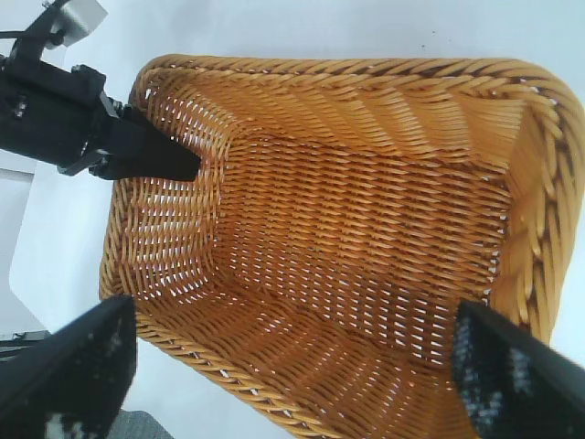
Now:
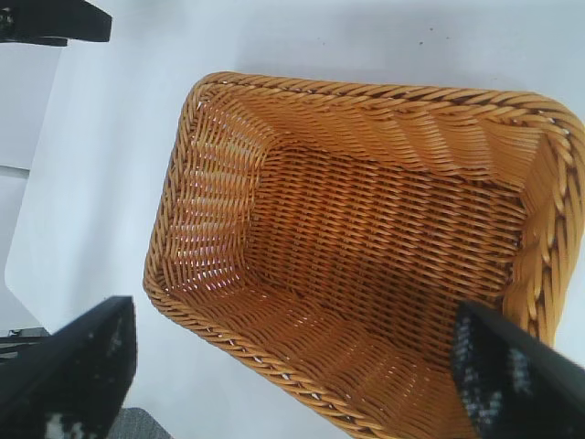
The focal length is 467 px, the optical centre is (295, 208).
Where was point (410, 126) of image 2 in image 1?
[378, 106]
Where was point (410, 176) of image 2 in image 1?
[384, 162]
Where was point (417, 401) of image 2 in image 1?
[399, 411]
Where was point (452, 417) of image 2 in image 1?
[438, 429]
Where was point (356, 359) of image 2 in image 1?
[332, 366]
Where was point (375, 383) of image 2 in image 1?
[353, 393]
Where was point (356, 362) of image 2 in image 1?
[332, 370]
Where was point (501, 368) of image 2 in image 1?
on the gripper
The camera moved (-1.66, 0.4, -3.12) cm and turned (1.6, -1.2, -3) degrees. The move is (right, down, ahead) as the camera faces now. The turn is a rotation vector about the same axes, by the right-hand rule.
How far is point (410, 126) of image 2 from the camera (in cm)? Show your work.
In image 1: (378, 106)
Lens distortion: small
Without the rotation = (378, 106) rotated by (-1.6, 1.2, 3) degrees = (393, 124)
Disparity in x = 393 − 410 = -17 px
Pixels from centre = 393 − 295 = 98 px
Depth = (focal length × move right − pixels from centre × move ahead) ÷ disparity = (467 × (-1.66) − 98 × (-3.12)) ÷ (-17) = (-775.22 − (-305.76)) ÷ (-17) = -469.46 ÷ (-17) = 27.6 cm
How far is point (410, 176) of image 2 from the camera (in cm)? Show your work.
In image 1: (384, 162)
Lens distortion: small
Without the rotation = (384, 162) rotated by (-1.6, 1.2, 3) degrees = (396, 180)
Disparity in x = 396 − 410 = -14 px
Pixels from centre = 396 − 295 = 101 px
Depth = (focal length × move right − pixels from centre × move ahead) ÷ disparity = (467 × (-1.66) − 101 × (-3.12)) ÷ (-14) = (-775.22 − (-315.12)) ÷ (-14) = -460.1 ÷ (-14) = 32.9 cm
